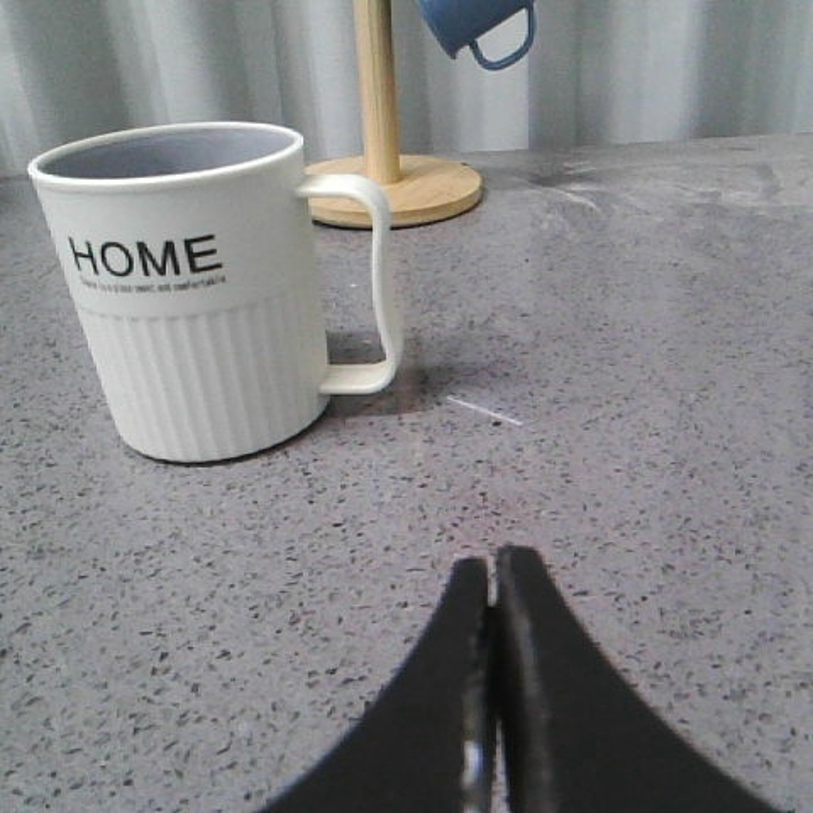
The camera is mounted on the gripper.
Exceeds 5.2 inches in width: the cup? no
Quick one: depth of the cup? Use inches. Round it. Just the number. 10
